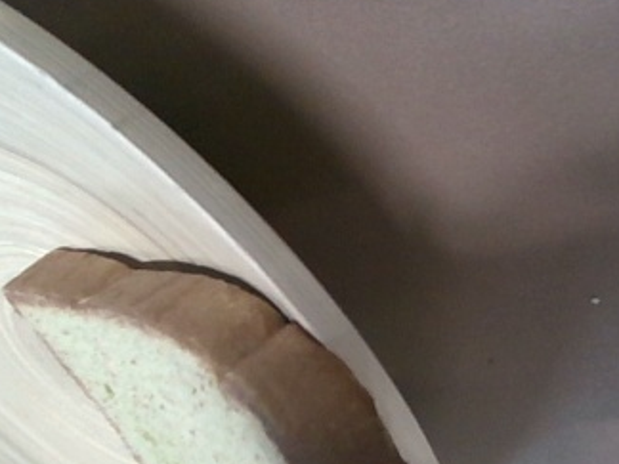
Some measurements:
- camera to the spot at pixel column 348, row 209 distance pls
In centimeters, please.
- 18.3 centimeters
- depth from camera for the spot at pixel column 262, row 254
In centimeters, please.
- 13.9 centimeters
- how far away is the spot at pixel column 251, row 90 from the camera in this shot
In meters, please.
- 0.179 meters
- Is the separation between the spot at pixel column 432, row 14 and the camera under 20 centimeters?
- Yes
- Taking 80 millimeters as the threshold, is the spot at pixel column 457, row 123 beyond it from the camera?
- Yes
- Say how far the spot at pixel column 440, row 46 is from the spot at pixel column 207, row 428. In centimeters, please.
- 9.2 centimeters
